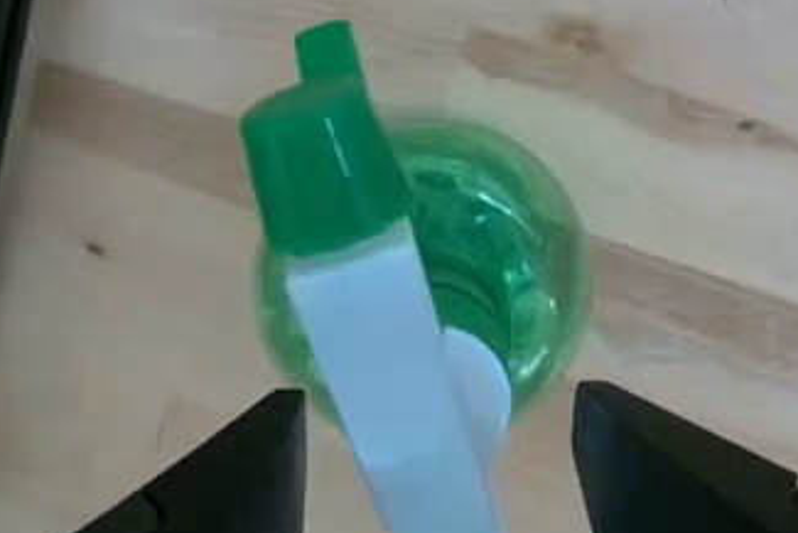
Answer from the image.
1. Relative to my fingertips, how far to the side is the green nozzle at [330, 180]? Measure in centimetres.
Probably 1.3 centimetres to the left.
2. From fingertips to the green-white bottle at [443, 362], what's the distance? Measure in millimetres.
Roughly 20 millimetres.
